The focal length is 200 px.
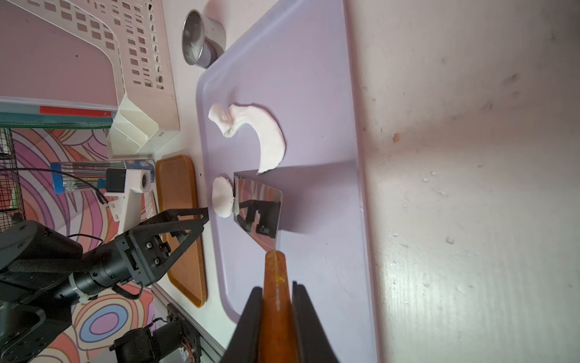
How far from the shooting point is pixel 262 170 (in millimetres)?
267

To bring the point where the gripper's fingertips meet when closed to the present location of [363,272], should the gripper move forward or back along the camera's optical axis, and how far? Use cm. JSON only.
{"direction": "forward", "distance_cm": 9.1}

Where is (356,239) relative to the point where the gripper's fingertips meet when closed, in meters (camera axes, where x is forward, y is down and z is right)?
(0.093, -0.001, 0.070)

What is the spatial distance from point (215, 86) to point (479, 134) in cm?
33.2

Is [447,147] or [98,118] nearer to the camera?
[447,147]

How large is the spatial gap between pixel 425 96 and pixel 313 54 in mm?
109

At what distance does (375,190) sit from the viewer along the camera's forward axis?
17.4 centimetres

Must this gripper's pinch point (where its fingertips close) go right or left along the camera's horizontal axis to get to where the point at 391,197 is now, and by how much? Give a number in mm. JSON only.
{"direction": "right", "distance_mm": 90}

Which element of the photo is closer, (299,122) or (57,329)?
(299,122)

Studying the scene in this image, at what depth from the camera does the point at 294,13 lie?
213 millimetres

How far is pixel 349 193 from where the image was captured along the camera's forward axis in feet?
0.62

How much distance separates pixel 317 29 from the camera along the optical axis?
197 millimetres

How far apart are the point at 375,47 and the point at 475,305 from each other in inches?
7.45

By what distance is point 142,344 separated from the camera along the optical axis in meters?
0.47

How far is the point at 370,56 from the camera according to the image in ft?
0.55

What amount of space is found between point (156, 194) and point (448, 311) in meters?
0.68

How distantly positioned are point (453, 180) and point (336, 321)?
0.543 ft

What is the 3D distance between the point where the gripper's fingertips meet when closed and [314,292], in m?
0.15

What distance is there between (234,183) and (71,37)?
45.0 centimetres

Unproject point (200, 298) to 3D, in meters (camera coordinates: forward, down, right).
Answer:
(0.442, 0.238, -0.174)

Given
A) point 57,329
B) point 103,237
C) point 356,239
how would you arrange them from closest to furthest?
1. point 356,239
2. point 57,329
3. point 103,237

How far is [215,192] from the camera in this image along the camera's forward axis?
35.6 centimetres

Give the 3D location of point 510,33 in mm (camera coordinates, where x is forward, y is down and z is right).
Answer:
(117, -79, 132)

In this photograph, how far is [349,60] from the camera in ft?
0.58

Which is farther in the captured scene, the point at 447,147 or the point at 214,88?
the point at 214,88

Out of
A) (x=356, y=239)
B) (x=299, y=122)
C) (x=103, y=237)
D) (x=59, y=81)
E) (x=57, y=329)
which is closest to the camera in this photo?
(x=356, y=239)

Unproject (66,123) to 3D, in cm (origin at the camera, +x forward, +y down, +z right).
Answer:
(47.5, -12.6, -50.3)
